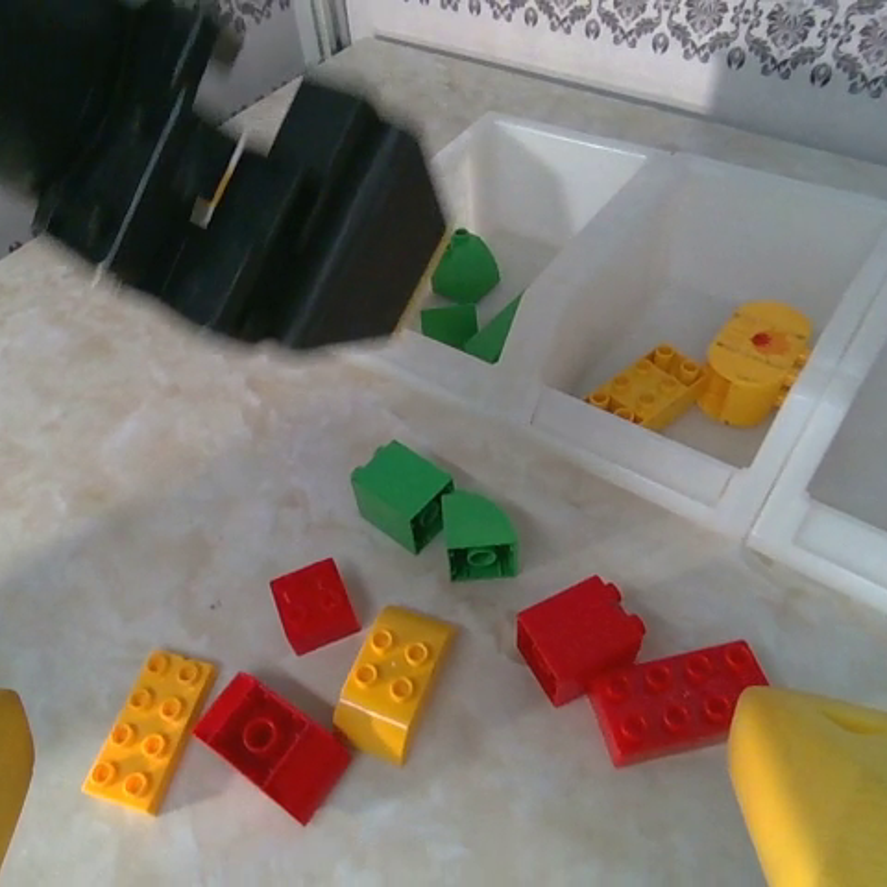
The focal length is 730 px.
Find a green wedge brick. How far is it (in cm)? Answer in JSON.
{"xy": [400, 488], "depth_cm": 34.1}
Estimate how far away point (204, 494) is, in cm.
39.6
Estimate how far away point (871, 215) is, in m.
0.34
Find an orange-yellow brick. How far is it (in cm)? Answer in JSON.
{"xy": [137, 762], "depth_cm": 30.0}
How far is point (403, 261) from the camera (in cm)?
18.2
